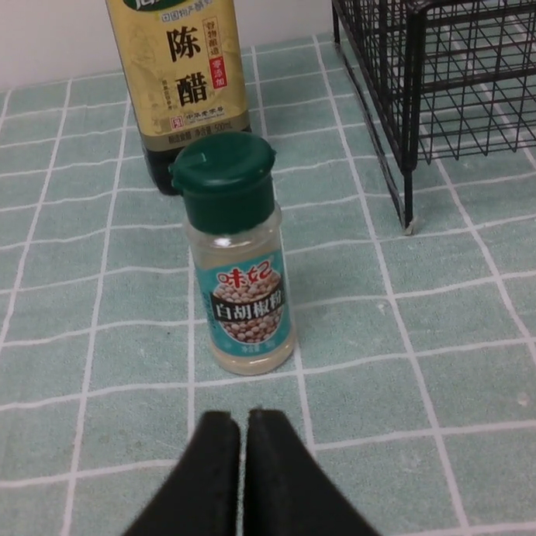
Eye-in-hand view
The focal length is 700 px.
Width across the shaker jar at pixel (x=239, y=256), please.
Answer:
3.5 centimeters
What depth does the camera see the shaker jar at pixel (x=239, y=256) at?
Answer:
26.7 centimeters
